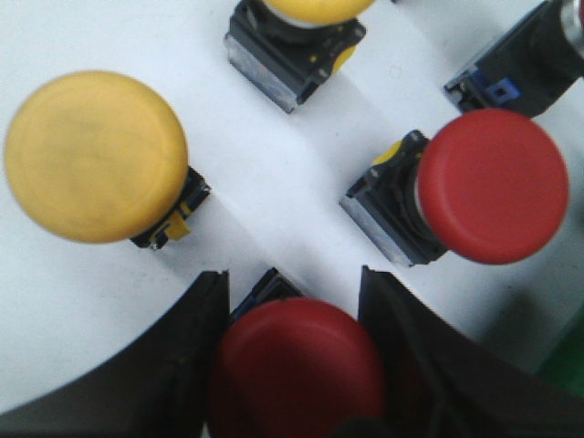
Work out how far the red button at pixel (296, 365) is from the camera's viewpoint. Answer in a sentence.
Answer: In camera coordinates, the red button at pixel (296, 365) has a depth of 10cm.
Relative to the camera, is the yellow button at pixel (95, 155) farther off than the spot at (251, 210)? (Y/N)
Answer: N
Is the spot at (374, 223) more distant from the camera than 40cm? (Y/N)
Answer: N
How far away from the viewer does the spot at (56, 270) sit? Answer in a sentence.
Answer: Looking through the camera, the spot at (56, 270) is about 16cm away.
